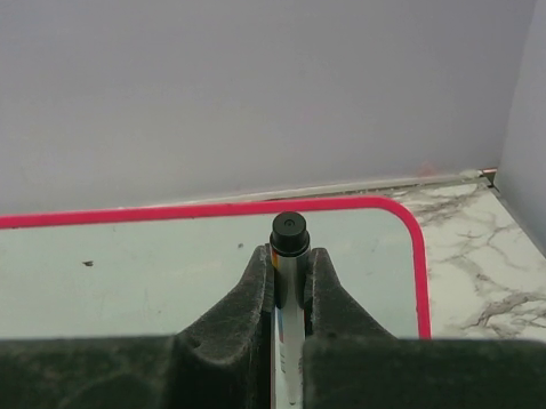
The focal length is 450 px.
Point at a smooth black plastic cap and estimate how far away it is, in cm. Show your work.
Position in the image: (288, 238)
Opposite edges: (289, 211), (289, 256)
Size in pixels = 256 - 211 = 45 px
True size ≈ 1.2 cm
Distance = focal length × true size / size in pixels = 450 × 1.2 / 45 = 12.0 cm
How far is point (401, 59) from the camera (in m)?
0.572
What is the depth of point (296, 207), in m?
0.215
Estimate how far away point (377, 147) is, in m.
0.643
